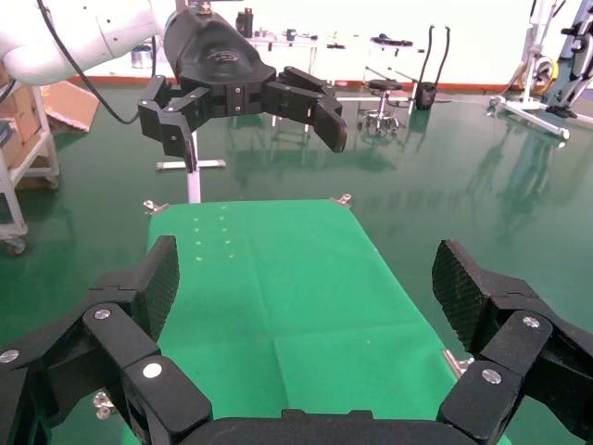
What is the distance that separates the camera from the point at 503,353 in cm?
8.9

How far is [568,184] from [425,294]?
1.743 m

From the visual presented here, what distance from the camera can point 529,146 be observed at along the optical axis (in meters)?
3.431

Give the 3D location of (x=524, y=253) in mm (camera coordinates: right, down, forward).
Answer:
(1205, 164, 2162)

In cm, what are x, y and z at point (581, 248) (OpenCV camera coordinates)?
(153.4, 14.3, 221.0)

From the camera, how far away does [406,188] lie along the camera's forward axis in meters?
2.728

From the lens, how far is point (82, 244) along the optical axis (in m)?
1.850

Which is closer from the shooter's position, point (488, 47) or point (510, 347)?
point (510, 347)

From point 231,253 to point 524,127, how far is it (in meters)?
3.737

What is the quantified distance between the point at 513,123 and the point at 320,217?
348.0cm

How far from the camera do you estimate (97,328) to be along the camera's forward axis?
9.3 cm

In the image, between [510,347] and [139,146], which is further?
[139,146]

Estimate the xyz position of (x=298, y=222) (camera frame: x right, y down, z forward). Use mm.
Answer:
(5, -1, 1141)

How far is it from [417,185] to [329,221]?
178.7cm

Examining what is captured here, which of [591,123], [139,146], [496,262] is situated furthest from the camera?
[591,123]

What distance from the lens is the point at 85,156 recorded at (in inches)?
106.30

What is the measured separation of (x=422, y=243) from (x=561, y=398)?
2199 millimetres

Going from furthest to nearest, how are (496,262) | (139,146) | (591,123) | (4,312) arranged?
1. (591,123)
2. (139,146)
3. (496,262)
4. (4,312)

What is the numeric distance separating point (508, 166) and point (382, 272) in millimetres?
2574

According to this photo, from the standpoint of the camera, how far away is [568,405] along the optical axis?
96 millimetres

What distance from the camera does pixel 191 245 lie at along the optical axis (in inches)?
40.99

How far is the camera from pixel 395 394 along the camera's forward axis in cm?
68.6

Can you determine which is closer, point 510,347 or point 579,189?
point 510,347
